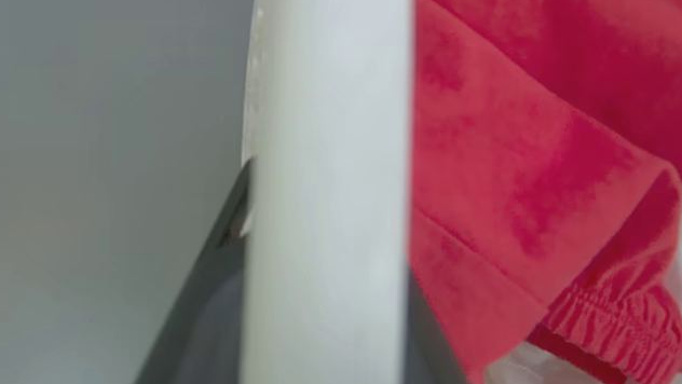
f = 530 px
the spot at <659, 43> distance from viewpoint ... 14.0cm
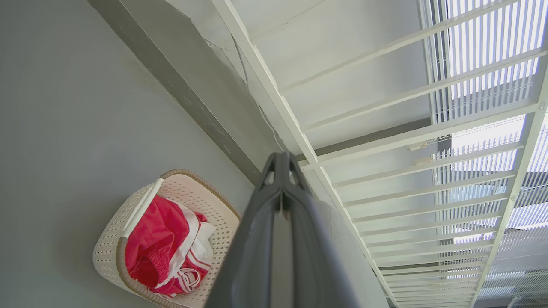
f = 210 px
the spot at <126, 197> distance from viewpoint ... 45.8cm
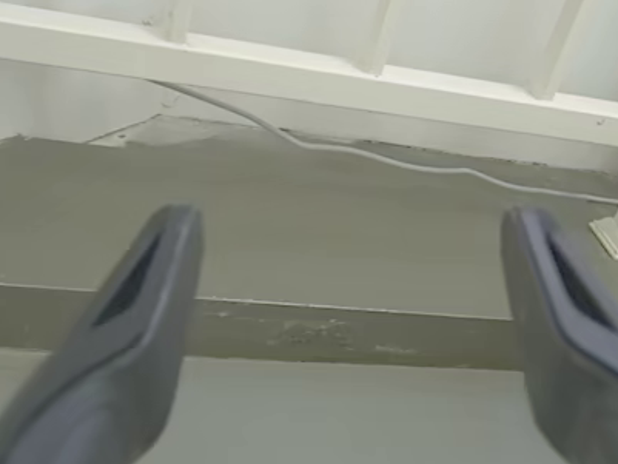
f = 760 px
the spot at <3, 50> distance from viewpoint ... 68.8cm
